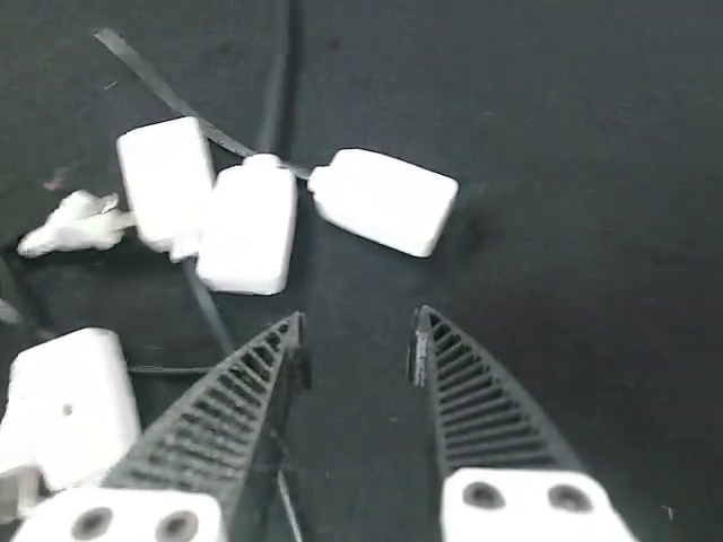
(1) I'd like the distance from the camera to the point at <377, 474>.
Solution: about 18.3 cm
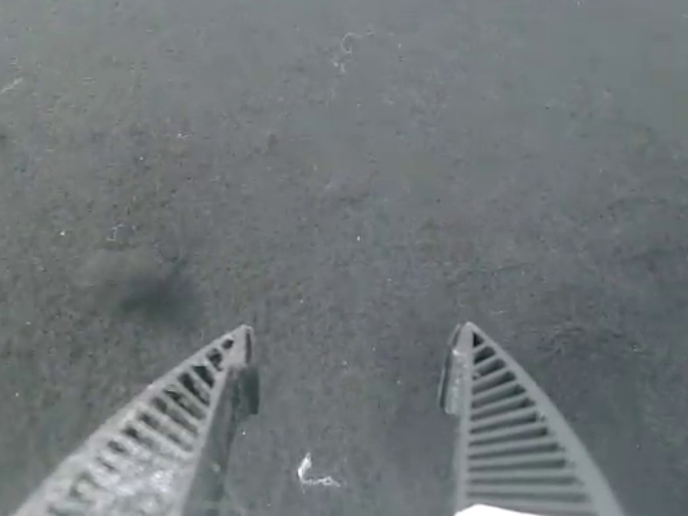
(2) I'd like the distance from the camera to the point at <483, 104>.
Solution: about 25.6 cm
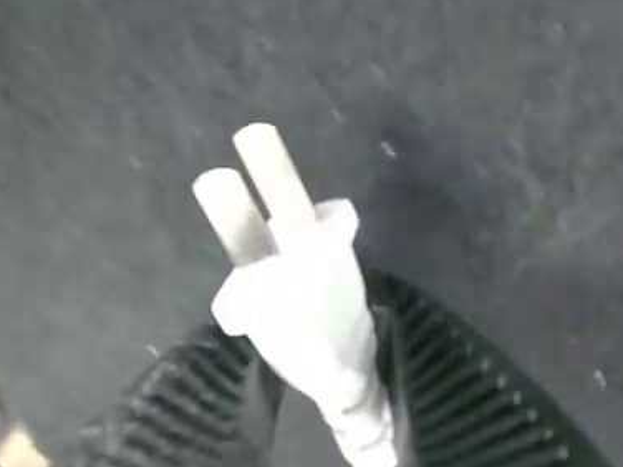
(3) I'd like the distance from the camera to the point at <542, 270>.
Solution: about 12.8 cm
